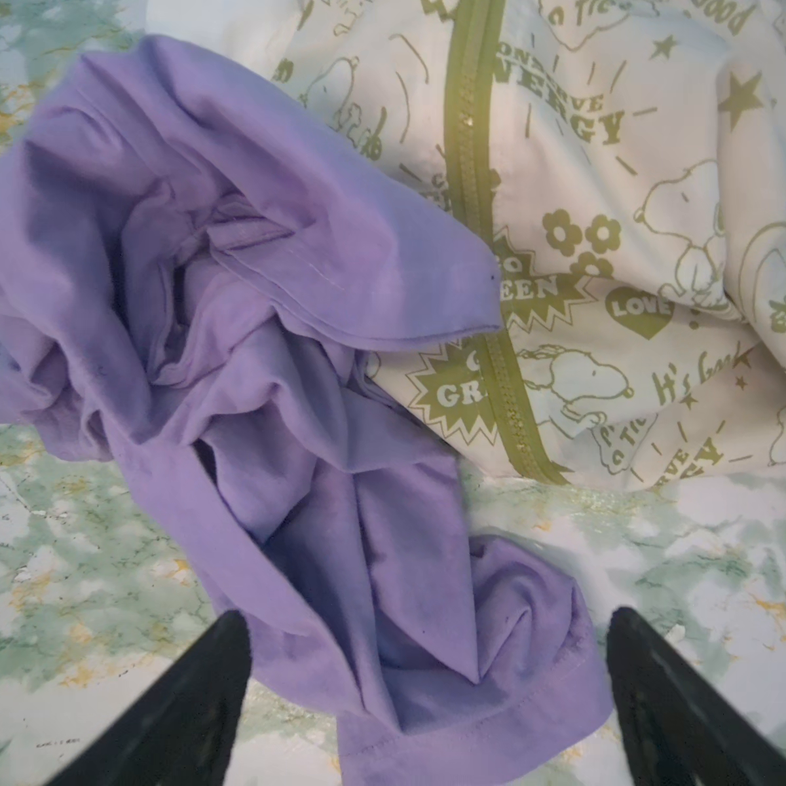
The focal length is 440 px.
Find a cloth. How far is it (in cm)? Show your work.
Pixel: (187, 255)
Edge pixels: (183, 547), (484, 248)
Apparent span = sqrt((484 - 183)^2 + (547 - 248)^2) = 424 px
Physical span: about 17.8 cm
Distance = focal length * physical span / apparent span = 440 * 17.8 / 424 = 18.5 cm
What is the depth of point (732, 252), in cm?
15.9
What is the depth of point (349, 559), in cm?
20.7
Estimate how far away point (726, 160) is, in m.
0.15
